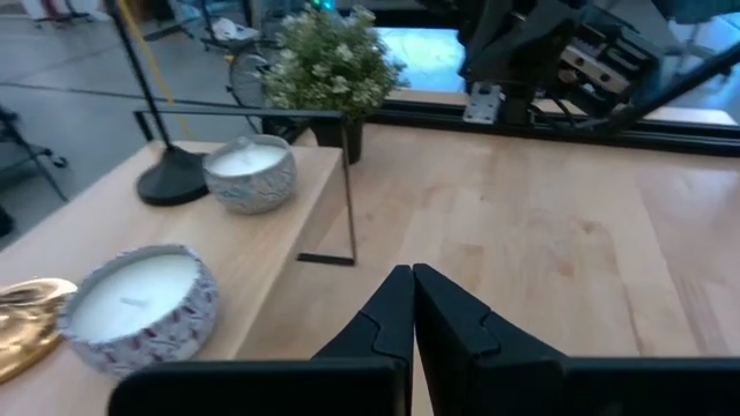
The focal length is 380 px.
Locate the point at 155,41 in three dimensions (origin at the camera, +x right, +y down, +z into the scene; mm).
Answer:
(-2936, -2315, 5008)

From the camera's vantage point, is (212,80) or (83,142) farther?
(212,80)

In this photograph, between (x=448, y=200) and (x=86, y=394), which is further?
(x=448, y=200)

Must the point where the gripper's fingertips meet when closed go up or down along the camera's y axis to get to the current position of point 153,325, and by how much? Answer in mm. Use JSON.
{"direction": "down", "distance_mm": 27}

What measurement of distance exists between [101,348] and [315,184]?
0.17 m

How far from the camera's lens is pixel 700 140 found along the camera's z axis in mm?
566

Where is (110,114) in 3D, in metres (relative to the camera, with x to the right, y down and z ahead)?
(-2.242, -0.831, 3.167)

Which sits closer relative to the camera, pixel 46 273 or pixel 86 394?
pixel 86 394

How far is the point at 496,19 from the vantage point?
0.24m

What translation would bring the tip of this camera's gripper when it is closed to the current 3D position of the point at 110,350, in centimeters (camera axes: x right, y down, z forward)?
(-11.4, 3.6, 3.8)

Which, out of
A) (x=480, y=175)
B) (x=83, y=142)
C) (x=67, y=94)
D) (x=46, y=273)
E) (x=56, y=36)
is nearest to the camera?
(x=46, y=273)

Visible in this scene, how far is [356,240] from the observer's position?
0.46 m

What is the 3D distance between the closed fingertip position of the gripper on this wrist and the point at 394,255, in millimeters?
325

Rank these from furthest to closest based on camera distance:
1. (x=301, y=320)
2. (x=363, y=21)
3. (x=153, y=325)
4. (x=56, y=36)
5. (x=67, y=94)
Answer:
(x=56, y=36) > (x=67, y=94) > (x=363, y=21) > (x=301, y=320) > (x=153, y=325)

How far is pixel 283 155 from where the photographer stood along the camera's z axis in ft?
0.85

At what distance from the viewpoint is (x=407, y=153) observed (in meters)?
0.62

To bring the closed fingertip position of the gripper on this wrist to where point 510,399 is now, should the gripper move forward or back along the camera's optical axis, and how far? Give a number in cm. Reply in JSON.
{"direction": "back", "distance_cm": 6.4}

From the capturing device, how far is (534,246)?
43.2 centimetres

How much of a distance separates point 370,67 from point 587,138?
0.38 m

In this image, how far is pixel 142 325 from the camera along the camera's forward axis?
0.16 meters

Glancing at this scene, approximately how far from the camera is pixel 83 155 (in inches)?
102.73

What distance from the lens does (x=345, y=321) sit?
36.6 centimetres

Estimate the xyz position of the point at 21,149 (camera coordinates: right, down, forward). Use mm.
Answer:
(-2424, -432, 2556)

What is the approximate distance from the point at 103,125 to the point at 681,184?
3.67 metres

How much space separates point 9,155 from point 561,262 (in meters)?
3.38

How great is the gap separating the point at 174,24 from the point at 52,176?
3575mm

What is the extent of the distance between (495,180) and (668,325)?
0.877ft
